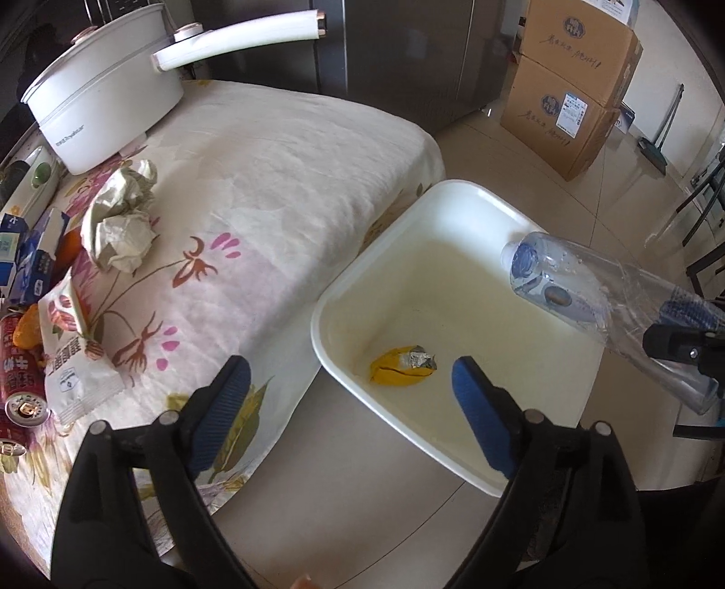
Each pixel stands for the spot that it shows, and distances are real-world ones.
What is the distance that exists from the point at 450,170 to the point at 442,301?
421 millimetres

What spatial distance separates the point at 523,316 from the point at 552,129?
0.726m

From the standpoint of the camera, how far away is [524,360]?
30.0cm

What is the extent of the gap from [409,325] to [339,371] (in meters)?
0.241

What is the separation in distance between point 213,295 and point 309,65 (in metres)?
0.429

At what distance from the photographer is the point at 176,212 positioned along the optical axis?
0.175 metres

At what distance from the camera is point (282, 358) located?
0.191 meters

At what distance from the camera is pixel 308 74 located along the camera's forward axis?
1.226ft

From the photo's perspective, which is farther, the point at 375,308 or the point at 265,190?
the point at 375,308

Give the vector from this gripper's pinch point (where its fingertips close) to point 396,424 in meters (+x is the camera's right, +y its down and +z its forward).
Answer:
(0.029, 0.050, 0.023)

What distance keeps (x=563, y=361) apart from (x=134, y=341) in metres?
0.363

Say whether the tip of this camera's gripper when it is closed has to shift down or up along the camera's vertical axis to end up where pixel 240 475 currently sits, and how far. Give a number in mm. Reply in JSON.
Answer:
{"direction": "down", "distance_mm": 160}

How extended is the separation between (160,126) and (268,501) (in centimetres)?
56.1

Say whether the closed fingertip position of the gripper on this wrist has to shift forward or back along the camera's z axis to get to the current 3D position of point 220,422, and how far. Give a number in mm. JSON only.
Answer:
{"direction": "back", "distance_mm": 53}

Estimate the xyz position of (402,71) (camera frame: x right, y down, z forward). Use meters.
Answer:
(0.094, -0.387, 0.390)

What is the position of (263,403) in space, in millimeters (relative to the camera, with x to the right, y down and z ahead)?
(-76, 102, 219)

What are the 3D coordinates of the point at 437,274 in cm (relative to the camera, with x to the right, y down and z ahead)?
(10.9, -1.3, 33.5)

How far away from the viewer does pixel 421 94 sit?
47.8 centimetres

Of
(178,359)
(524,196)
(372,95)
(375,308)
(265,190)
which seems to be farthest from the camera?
(524,196)

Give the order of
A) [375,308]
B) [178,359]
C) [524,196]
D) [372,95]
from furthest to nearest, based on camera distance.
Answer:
[524,196]
[372,95]
[375,308]
[178,359]

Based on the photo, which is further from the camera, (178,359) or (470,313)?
(470,313)

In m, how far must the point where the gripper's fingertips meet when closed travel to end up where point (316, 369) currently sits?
0.177

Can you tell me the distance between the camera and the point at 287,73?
0.401 meters

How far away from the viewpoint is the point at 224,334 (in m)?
0.131

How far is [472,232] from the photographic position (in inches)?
10.91

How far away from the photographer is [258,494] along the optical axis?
327mm
